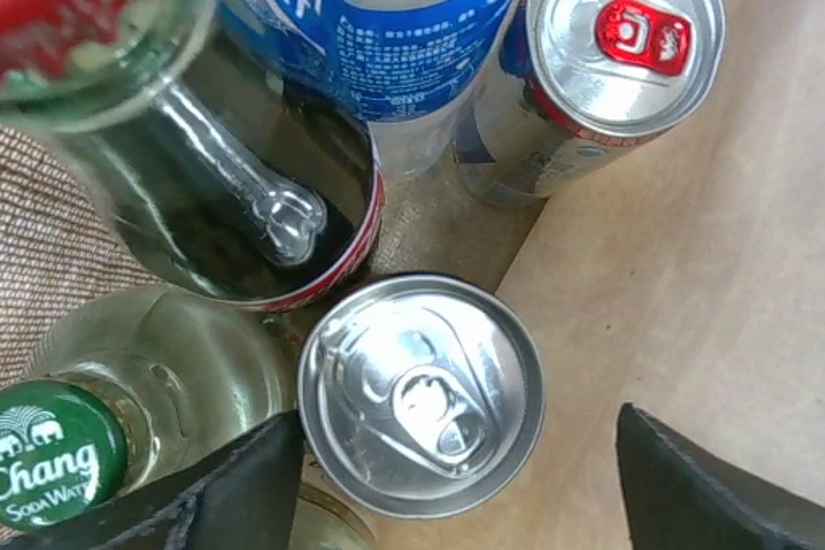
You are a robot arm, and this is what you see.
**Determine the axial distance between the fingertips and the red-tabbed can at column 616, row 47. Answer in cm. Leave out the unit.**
7.3

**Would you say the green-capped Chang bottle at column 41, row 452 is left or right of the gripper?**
left

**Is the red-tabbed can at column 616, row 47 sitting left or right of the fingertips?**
right

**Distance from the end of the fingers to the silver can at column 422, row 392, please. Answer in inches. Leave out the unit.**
0.7

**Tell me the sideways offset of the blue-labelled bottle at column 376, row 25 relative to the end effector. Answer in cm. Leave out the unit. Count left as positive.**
1.6

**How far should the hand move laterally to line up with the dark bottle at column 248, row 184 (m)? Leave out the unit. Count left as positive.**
0.028

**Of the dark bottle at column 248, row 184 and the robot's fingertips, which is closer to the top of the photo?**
the dark bottle at column 248, row 184

